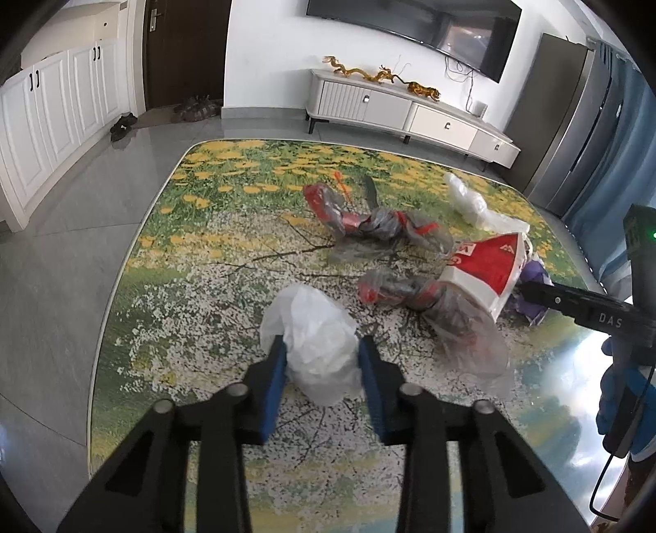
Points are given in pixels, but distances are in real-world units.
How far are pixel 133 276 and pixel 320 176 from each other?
0.646 ft

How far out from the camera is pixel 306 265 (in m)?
0.171

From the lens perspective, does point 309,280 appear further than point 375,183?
No

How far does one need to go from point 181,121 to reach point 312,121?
39.39 inches

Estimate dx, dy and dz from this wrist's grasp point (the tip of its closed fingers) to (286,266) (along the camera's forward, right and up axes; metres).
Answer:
(0.037, -0.025, 0.042)

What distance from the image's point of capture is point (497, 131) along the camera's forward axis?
150.5cm

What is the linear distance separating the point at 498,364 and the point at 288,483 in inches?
5.05

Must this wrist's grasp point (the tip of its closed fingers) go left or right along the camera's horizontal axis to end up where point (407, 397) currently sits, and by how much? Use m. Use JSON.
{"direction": "right", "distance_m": 0.027}

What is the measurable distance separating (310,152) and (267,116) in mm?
1613

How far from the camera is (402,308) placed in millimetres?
163

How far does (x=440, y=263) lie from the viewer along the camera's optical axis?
19.6cm

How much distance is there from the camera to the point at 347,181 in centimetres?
24.9

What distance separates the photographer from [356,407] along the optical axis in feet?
0.388

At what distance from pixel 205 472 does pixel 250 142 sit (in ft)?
1.076

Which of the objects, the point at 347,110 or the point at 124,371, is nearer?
the point at 124,371

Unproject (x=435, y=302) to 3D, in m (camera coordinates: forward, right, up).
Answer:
(0.144, 0.068, -0.016)

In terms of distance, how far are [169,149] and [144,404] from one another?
5.040 feet

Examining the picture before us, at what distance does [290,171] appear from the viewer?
0.243 m

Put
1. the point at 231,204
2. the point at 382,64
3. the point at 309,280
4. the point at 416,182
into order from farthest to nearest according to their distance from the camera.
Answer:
the point at 382,64 → the point at 416,182 → the point at 231,204 → the point at 309,280

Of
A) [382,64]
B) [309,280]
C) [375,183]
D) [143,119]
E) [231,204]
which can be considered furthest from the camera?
[143,119]

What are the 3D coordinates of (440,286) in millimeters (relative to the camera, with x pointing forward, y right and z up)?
(146, 72, -6)

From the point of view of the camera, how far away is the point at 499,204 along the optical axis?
0.309 meters

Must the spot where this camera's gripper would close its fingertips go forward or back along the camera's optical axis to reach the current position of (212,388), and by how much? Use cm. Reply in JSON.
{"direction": "back", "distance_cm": 2.0}

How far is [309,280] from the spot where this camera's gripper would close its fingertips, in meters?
0.047

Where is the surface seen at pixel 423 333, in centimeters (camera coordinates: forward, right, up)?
(15.3, 6.4, -3.7)

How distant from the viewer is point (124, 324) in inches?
4.61
